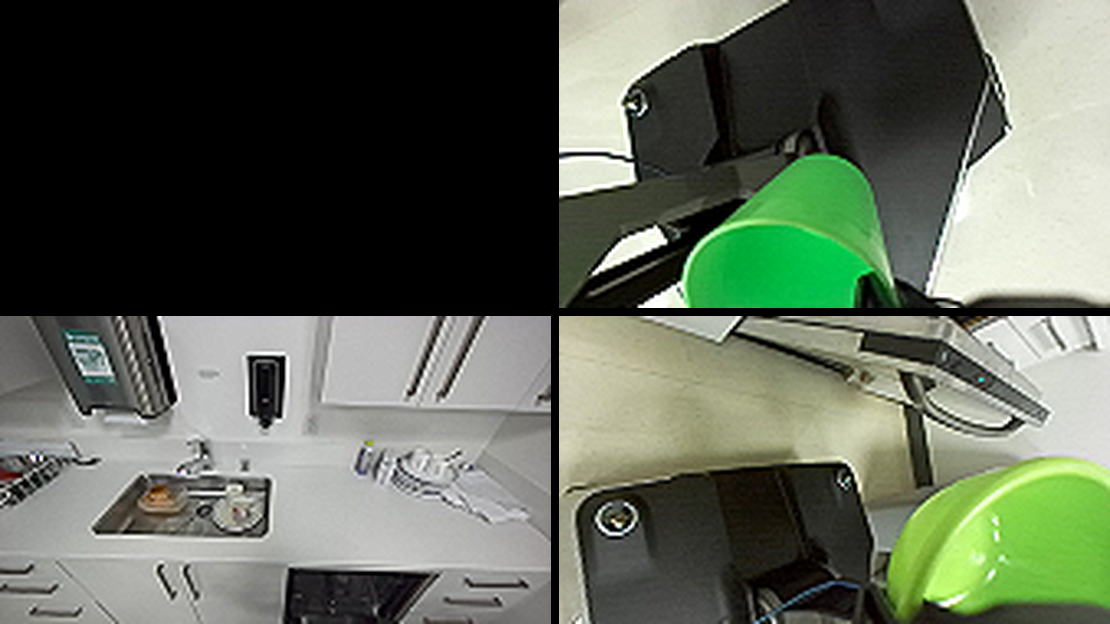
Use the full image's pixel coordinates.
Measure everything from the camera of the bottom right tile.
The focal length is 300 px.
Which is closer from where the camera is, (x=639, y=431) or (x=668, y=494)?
(x=668, y=494)

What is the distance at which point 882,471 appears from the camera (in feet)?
4.754

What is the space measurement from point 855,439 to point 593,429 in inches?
36.66

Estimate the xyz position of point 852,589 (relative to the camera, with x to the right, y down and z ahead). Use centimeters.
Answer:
(3.3, 22.1, 54.9)

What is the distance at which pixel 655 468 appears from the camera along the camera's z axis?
798 mm

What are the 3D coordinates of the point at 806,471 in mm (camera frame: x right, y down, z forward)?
(-72, 4, 773)

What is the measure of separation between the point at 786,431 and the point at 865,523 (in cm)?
46.2

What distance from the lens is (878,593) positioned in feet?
0.595

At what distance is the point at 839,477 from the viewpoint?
832mm

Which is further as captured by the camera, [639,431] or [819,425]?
[819,425]

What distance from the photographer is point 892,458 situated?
1.523 meters

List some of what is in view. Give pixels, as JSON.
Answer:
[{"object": "lime bowl", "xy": [1006, 537]}]

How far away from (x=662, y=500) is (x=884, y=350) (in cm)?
46.9

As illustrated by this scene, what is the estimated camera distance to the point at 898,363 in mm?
483

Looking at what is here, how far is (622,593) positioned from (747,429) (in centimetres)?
62.0

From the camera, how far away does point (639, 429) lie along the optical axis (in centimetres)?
78.7

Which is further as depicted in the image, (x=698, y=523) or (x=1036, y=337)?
(x=1036, y=337)

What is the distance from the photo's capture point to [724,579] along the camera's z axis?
554mm
